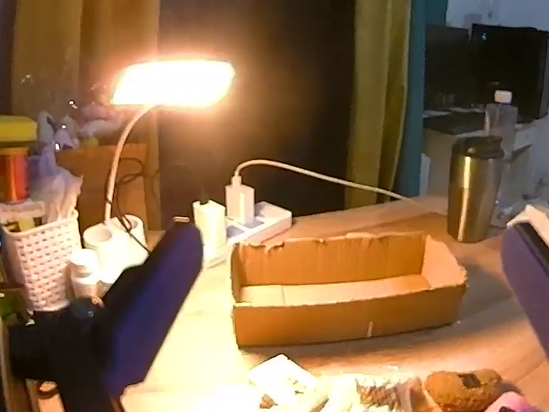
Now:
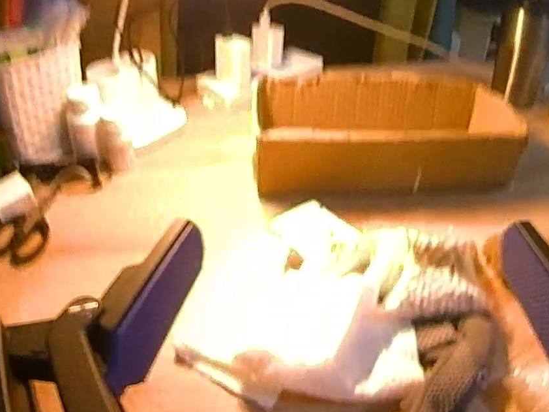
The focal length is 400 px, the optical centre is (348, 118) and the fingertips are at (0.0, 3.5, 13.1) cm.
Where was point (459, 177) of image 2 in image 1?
[407, 322]
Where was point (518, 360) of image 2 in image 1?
out of view
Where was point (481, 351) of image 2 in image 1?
out of view
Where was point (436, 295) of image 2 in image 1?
out of view
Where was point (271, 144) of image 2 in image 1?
[243, 309]
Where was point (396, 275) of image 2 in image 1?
out of view
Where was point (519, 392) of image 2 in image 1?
out of view
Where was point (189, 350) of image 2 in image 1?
out of view
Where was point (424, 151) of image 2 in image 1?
[372, 306]
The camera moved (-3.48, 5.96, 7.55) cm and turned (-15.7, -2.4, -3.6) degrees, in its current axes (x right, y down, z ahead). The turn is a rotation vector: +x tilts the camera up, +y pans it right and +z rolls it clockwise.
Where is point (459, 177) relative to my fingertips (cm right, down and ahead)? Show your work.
Match in image 1: (407, 322)
Lens distortion: significant, but it mostly cancels in the depth
Without the rotation = (407, 322) rotated by (15.7, 2.4, 3.6) degrees = (409, 202)
Shift in x = 409 − 459 = -50 px
Pixels from centre = 409 − 348 = 61 px
Depth = (focal length × move right − pixels from centre × move ahead) / shift = (400 × (-3.48) − 61 × 7.55) / (-50) = (-1392 − 460.55) / (-50) = -1852.55 / (-50) = 37.1 cm
Right of the camera ≈ 10.7 cm
Down from the camera ≈ 5.7 cm
From the fingertips = (right, down, depth) − fingertips = (10.7, 5.7, 37.1) − (0.0, 3.5, 13.1) = (10.7, 2.2, 24.0) cm
Between the fingers? no
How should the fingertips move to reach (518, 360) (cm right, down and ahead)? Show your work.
Match in image 1: out of view, so can't triangulate
Depth ≈ 21.4 cm
Right of the camera ≈ 11.3 cm
Down from the camera ≈ 16.2 cm
From the fingertips = (right, down, depth) − fingertips = (11.3, 16.2, 21.4) − (0.0, 3.5, 13.1) = (11.3, 12.7, 8.3) cm
Between the fingers? no
